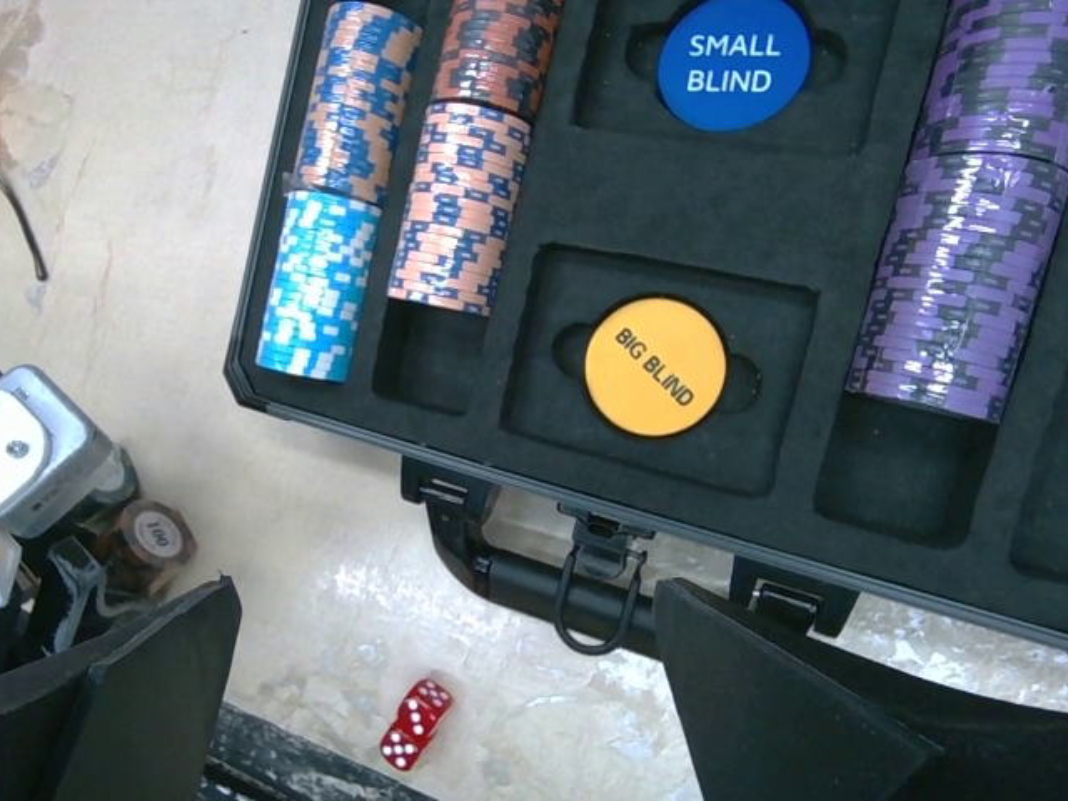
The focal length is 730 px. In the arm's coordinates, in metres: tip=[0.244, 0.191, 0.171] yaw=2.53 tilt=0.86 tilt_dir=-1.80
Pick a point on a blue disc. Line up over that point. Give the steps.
Blue disc: pixel (736, 57)
Where the gripper would land: (573, 527)
Error right in the image: about 0.056 m
Error up in the image: about 0.159 m
Image right, in the arm's axes = (cos(yaw), sin(yaw)) = (cos(2.53), sin(2.53)) = (-0.819, 0.574)
Image up, in the arm's axes = (-sin(yaw), cos(yaw)) = (-0.574, -0.819)
Move = error right * image right + error up * image up = 0.056 * (-0.819, 0.574) + 0.159 * (-0.574, -0.819) = (-0.137, -0.098) m
Target = tip + move = (0.244, 0.191) + (-0.137, -0.098) = (0.107, 0.093) m
Length of the move = sqrt((-0.137)^2 + (-0.098)^2) = 0.168 m
Lined up to begin with (within 0.02 m)? 0.168 >= 0.02, so no
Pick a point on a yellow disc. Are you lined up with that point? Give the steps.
Yellow disc: pixel (658, 359)
Where the gripper would land: (573, 527)
Error right in the image: about 0.028 m
Error up in the image: about 0.058 m
Image right, in the arm's axes = (cos(yaw), sin(yaw)) = (cos(2.53), sin(2.53)) = (-0.819, 0.574)
Image up, in the arm's axes = (-sin(yaw), cos(yaw)) = (-0.574, -0.819)
Move = error right * image right + error up * image up = 0.028 * (-0.819, 0.574) + 0.058 * (-0.574, -0.819) = (-0.056, -0.031) m
Target = tip + move = (0.244, 0.191) + (-0.056, -0.031) = (0.188, 0.160) m
Length of the move = sqrt((-0.056)^2 + (-0.031)^2) = 0.064 m
Lined up (within 0.02 m)? 0.064 >= 0.02, so no
